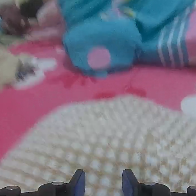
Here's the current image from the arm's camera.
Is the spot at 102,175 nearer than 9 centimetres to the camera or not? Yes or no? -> no
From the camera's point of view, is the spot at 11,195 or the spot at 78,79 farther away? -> The spot at 78,79 lies farther out.
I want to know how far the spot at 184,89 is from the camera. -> The depth is 45.1 centimetres.
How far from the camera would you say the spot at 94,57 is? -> That's 54.6 centimetres.
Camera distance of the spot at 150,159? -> Close to 16.8 centimetres.
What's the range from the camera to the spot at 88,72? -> 54.7 centimetres or so.
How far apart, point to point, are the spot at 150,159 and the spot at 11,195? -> approx 12.2 centimetres
